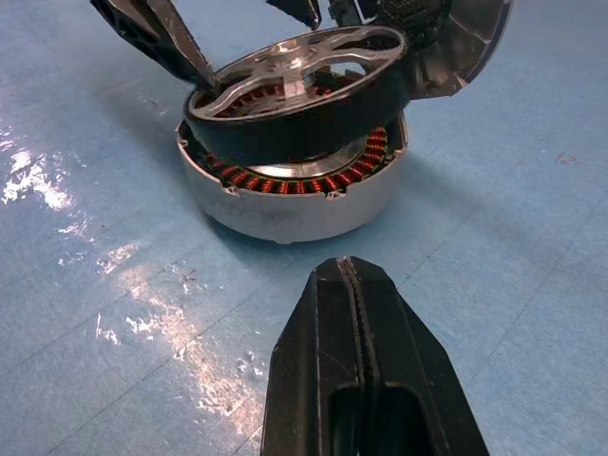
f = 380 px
When you look at this picture and think about how far things are from the camera, which would you say is nearer, the surface at (x=22, y=201) or the motor housing at (x=284, y=195)? Format: JSON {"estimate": "motor housing at (x=284, y=195)"}
How far are the motor housing at (x=284, y=195) and the surface at (x=362, y=214) from each other? I need it in inches. Format: JSON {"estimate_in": 1.4}
Depth of the surface at (x=362, y=214) from the viewer? I need it in inches. Format: JSON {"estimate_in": 5.7}
Tell me how far into the scene the surface at (x=581, y=64) sits, measured from the camera. I need it in inches. Format: JSON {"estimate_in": 10.0}
Let me check the distance from the surface at (x=234, y=236) to the surface at (x=429, y=346). I need it in inches. Format: JSON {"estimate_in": 4.3}
Next: the surface at (x=184, y=73) or the surface at (x=346, y=357), which is closer to the camera? Format: JSON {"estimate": "surface at (x=346, y=357)"}
Tell me which of the surface at (x=429, y=346) and the surface at (x=234, y=236) is more distant from the lens. Format: JSON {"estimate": "surface at (x=234, y=236)"}
